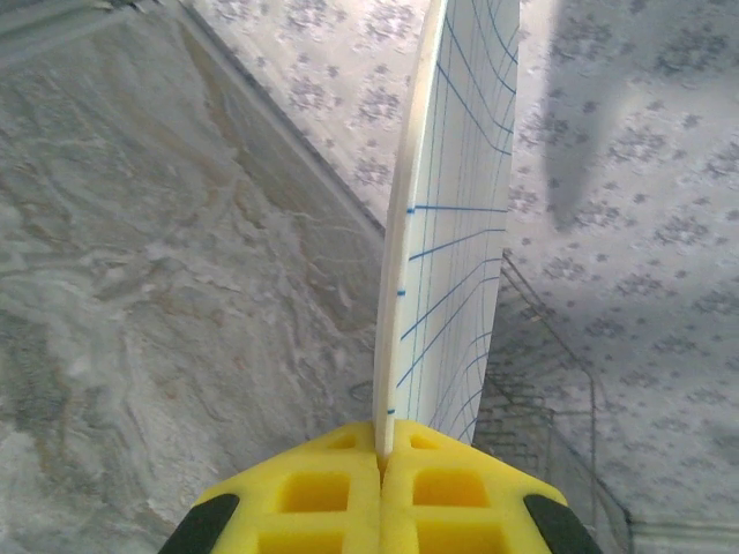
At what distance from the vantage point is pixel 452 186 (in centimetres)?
11.8

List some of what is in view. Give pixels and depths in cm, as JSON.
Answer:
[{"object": "blue-gridded plate", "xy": [456, 231], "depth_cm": 13.2}]

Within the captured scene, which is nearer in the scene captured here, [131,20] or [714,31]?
[714,31]

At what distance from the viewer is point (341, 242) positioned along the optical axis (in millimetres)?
530

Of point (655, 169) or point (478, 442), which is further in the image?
point (478, 442)

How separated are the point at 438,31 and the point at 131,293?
1.101 ft

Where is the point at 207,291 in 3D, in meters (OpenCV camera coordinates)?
(-0.145, 0.012, 0.390)

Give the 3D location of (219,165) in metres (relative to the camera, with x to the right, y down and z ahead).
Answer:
(-0.151, -0.109, 0.441)

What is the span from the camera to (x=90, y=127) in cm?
36.1

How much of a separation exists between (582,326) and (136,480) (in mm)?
544

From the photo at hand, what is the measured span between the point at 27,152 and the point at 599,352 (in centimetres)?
67.7

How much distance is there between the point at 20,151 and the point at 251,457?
0.288m

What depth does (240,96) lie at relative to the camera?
1.596ft

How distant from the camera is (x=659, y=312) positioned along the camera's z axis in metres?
0.554

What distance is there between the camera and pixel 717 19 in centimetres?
35.1

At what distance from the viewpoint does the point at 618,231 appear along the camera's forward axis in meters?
0.500

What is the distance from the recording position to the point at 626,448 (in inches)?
30.20

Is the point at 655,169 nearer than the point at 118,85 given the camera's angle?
No
